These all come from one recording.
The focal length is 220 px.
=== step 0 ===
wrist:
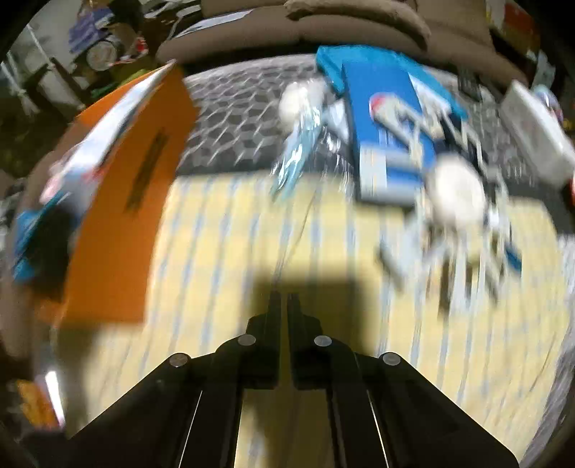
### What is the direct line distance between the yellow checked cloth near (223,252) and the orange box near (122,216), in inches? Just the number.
3.7

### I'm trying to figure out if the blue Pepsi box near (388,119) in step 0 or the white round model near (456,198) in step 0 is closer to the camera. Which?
white round model

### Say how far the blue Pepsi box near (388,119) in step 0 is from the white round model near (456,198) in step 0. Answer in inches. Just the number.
3.4

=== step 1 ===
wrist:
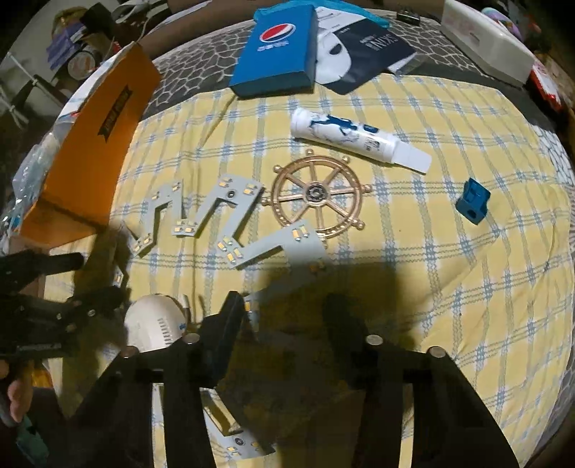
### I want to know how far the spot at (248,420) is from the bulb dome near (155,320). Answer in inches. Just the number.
3.5

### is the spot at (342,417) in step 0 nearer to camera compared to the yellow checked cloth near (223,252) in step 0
Yes.

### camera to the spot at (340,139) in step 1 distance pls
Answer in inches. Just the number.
5.5

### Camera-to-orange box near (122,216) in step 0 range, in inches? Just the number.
5.8

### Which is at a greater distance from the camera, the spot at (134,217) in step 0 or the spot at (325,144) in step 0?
spot at (325,144) in step 0

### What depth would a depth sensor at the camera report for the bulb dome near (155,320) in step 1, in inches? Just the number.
4.5

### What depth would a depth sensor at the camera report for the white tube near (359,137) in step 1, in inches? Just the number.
5.2

